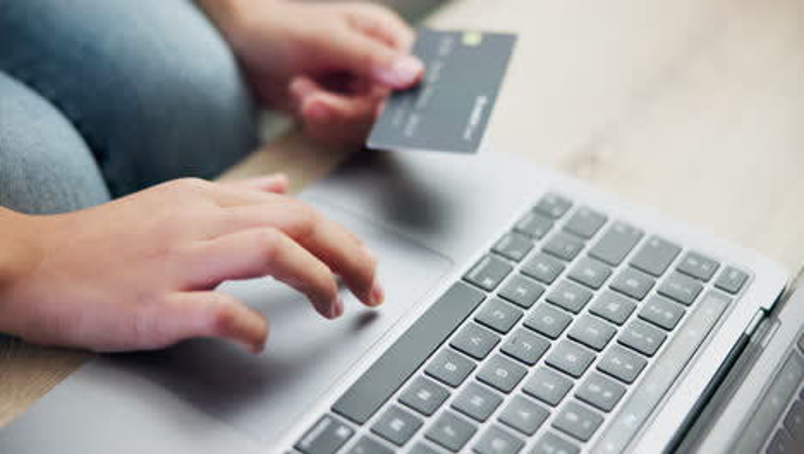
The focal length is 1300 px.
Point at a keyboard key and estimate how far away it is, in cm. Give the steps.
Location: (408, 353)
Opposite edges: (346, 417), (473, 288)
Apparent size = √((473 − 346)² + (417 − 288)²) = 181 px
True size ≈ 7.0 cm
Distance from the camera = focal length × true size ÷ apparent size = 1300 × 7.0 ÷ 181 = 50.3 cm
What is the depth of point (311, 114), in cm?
61.8
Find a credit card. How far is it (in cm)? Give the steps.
Location: (445, 93)
Opposite edges: (394, 150), (502, 33)
Apparent size = √((502 − 394)² + (150 − 33)²) = 159 px
True size ≈ 7.3 cm
Distance from the camera = focal length × true size ÷ apparent size = 1300 × 7.3 ÷ 159 = 59.7 cm
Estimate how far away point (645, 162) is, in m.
0.619
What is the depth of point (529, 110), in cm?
65.2
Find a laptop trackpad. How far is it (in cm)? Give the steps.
Location: (291, 339)
Opposite edges: (188, 401), (442, 257)
Apparent size = √((442 − 188)² + (401 − 257)²) = 292 px
True size ≈ 11.3 cm
Distance from the camera = focal length × true size ÷ apparent size = 1300 × 11.3 ÷ 292 = 50.3 cm
